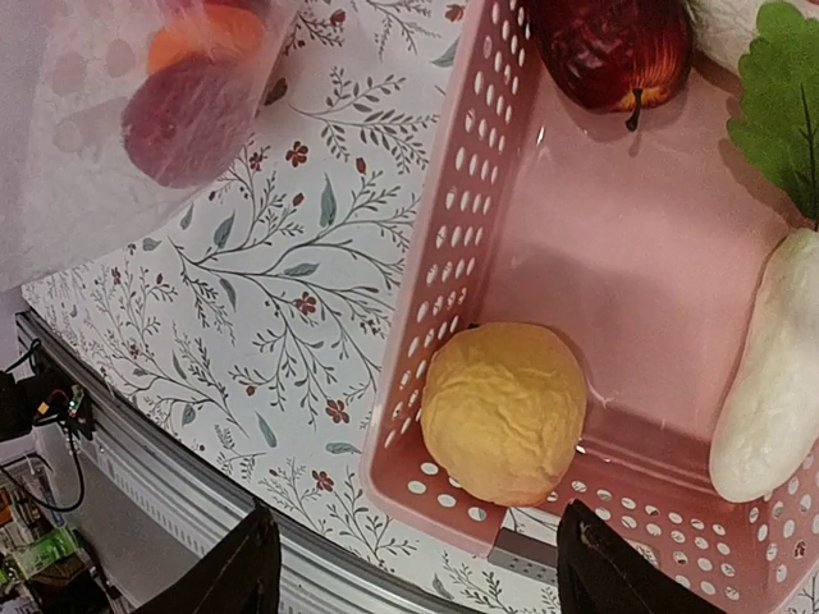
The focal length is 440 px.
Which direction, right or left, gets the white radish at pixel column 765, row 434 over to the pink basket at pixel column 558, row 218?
Left.
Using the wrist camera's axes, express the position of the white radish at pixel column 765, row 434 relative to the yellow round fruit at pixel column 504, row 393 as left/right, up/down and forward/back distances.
Right 0.115 m, down 0.022 m, back 0.019 m.
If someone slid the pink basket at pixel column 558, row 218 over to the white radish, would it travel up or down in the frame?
Down.
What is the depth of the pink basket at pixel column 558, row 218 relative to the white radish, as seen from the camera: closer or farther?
Farther.
